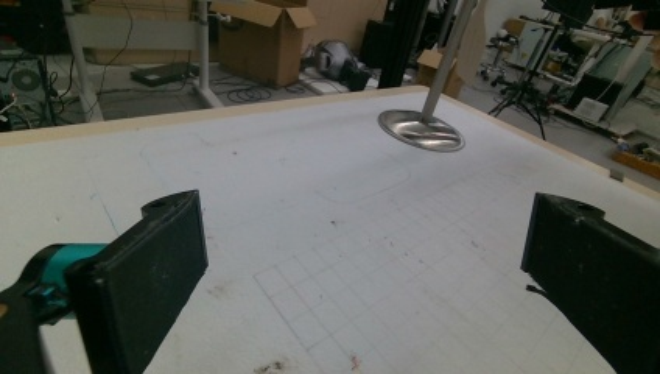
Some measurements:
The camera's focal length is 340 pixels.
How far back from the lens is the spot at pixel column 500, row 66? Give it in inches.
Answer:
Roughly 144.1 inches from the viewpoint.
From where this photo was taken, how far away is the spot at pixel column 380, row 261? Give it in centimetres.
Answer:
Maybe 30.2 centimetres.
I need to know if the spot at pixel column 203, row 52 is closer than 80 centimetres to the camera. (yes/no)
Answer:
no
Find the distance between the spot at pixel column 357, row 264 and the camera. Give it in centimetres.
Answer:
Maybe 29.4 centimetres.
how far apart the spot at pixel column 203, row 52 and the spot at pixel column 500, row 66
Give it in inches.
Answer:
Around 125.0 inches, point to point.
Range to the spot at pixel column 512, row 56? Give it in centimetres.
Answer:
The spot at pixel column 512, row 56 sits about 358.9 centimetres away.
